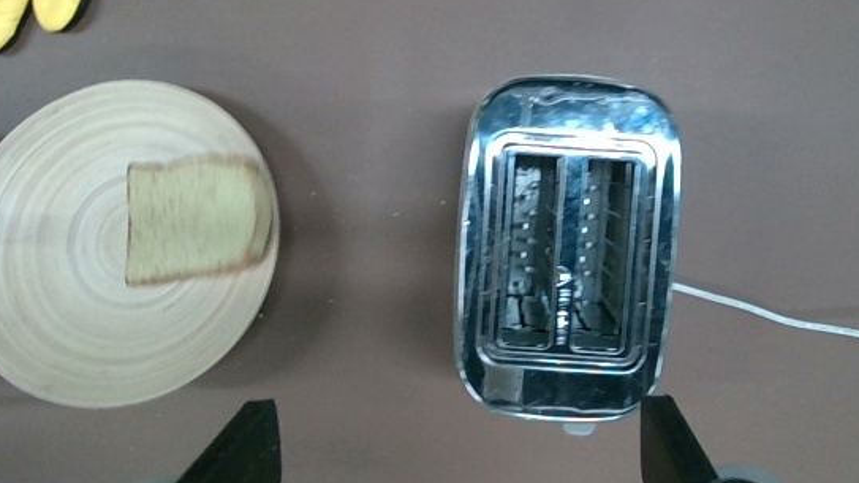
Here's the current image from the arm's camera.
Input: Planning a pinch grasp: is the toast narrower than the 9cm finger gap?
(a) Yes
(b) No
Output: (b) No
Input: Report the point-to-point distance between the plate at x=86, y=327 and the toast at x=193, y=220.
(a) 59.9cm
(b) 15.2cm
(c) 30.2cm
(d) 7.7cm
Output: (b) 15.2cm
